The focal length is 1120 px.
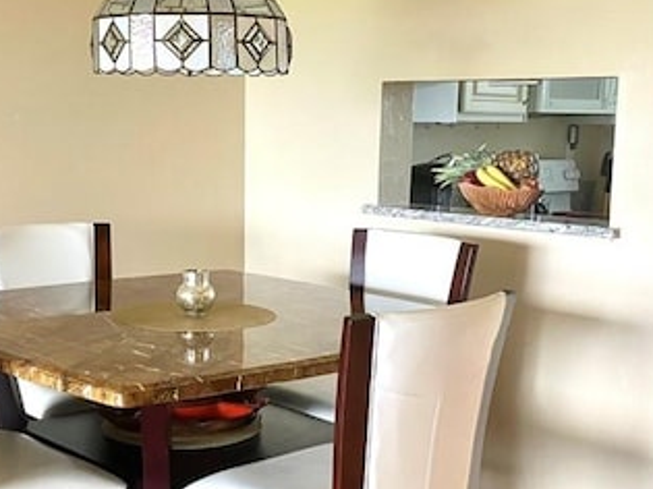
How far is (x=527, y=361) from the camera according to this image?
3.22 meters

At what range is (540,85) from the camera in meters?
3.35

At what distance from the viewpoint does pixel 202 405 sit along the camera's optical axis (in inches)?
104

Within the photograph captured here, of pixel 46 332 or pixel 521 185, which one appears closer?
pixel 46 332

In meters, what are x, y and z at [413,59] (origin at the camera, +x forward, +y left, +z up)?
(3.45, -0.26, 0.56)

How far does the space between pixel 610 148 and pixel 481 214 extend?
41 centimetres

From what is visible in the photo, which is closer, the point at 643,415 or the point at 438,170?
the point at 643,415

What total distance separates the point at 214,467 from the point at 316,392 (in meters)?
0.54

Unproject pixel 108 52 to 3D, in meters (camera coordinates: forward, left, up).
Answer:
(2.18, 0.42, 0.37)

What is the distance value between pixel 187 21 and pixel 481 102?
1.56m

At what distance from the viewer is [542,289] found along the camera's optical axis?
316 cm

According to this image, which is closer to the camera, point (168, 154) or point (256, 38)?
point (256, 38)

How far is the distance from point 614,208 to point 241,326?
45.3 inches

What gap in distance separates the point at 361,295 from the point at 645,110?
2.84ft

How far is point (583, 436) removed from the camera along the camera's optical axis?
3.11 m

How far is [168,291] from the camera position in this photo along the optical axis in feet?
9.29

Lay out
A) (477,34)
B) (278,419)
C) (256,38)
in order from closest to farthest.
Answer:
(256,38) → (278,419) → (477,34)

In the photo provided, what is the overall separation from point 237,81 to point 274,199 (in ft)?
1.44

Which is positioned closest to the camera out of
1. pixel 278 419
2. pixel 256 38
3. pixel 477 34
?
pixel 256 38

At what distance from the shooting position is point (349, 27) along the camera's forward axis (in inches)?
143

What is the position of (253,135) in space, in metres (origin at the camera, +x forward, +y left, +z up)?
(4.00, 0.26, 0.38)

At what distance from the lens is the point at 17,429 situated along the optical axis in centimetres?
266

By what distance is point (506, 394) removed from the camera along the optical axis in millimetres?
3281
